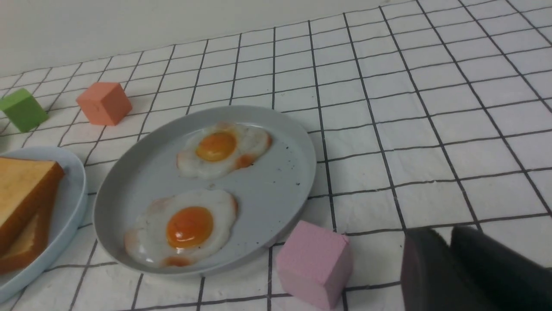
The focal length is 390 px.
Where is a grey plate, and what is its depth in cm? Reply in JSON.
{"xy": [269, 186], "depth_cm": 32.7}
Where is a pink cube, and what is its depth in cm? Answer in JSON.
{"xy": [315, 256], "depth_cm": 23.2}
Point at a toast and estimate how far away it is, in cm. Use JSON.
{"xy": [31, 177], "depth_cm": 33.6}
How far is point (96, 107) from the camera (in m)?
0.432
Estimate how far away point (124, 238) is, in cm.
30.9
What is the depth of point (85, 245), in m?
0.322
